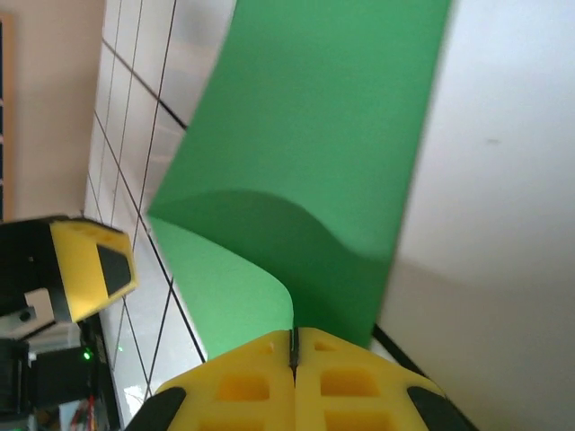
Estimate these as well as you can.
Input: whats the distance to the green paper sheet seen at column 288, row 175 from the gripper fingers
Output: 6.4 cm
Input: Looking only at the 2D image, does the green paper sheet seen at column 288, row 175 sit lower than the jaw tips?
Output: no
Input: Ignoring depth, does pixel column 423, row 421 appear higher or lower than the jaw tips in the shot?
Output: lower
